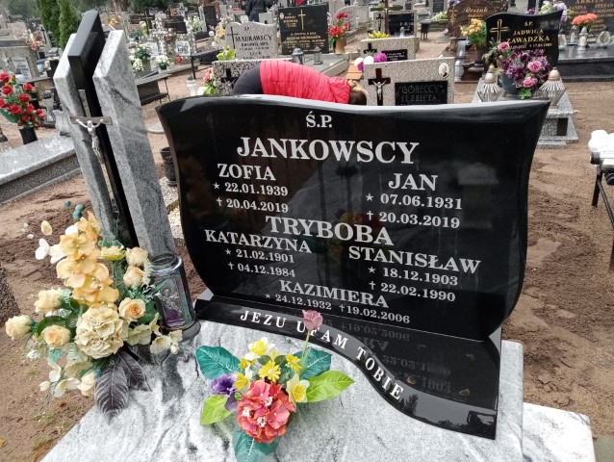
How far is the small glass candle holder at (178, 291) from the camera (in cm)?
151.5
